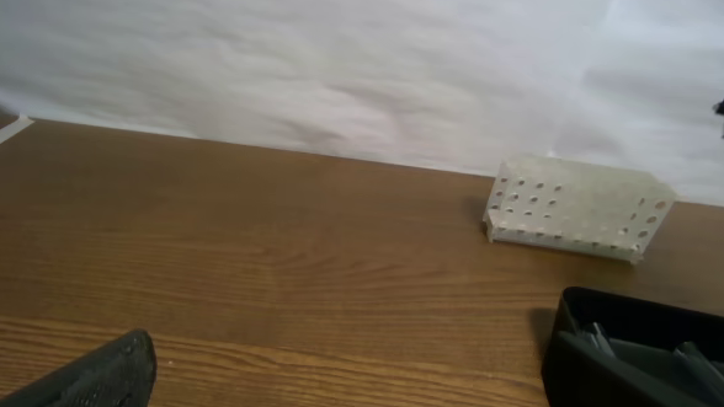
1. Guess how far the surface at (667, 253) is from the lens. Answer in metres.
The surface at (667, 253) sits about 0.51 metres away.
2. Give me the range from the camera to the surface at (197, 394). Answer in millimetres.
265 millimetres.
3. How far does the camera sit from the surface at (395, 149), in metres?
About 0.64 metres from the camera.
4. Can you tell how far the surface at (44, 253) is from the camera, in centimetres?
Depth: 36 centimetres.
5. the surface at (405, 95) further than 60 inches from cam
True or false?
False
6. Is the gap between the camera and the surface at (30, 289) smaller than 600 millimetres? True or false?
True
